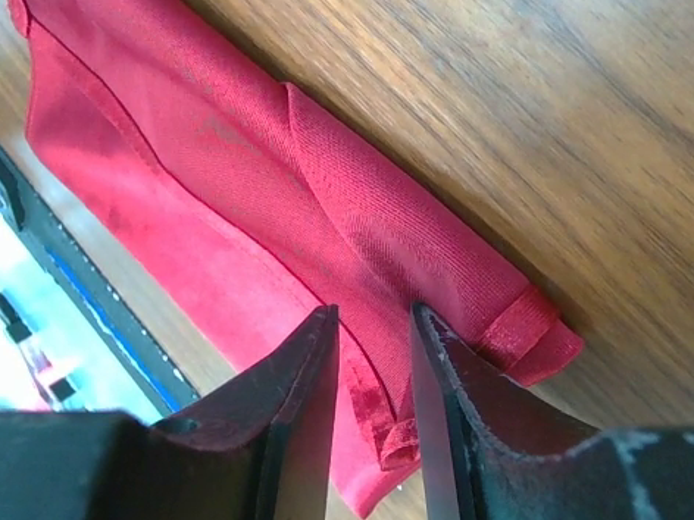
[request] is pixel (78, 260) more distant from the lens than pixel (190, 365)
[reply] yes
[request] For this image, determine the depth of pixel (227, 329).
[reply] roughly 246 mm
[request] Pixel (566, 291) — depth?
[reply] roughly 116 mm
